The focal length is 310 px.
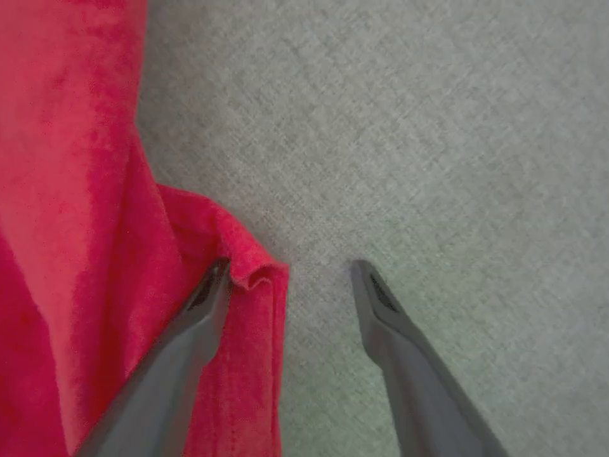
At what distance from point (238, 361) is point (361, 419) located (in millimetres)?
47

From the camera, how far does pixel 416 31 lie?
0.329ft

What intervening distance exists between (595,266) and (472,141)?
69 mm

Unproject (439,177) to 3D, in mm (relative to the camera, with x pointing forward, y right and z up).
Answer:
(104, 44, 17)

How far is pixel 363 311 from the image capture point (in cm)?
8.6

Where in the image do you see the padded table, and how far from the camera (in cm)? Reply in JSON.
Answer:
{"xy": [489, 158], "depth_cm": 10.7}

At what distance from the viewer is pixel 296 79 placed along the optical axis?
3.70 inches

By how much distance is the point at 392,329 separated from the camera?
7.5 cm

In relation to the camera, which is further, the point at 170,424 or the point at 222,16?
the point at 222,16

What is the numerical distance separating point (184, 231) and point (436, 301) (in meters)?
0.09

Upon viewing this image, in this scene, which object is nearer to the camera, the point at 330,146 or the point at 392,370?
the point at 392,370

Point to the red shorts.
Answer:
(12, 190)

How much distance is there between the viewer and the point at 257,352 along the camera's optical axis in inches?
3.80

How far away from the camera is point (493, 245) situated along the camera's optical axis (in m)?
0.11

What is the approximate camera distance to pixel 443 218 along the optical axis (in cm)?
10.5

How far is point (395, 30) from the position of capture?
9.9 centimetres

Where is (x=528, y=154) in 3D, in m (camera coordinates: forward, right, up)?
(0.109, 0.078, 0.026)

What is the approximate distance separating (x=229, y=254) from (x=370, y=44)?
7.9cm
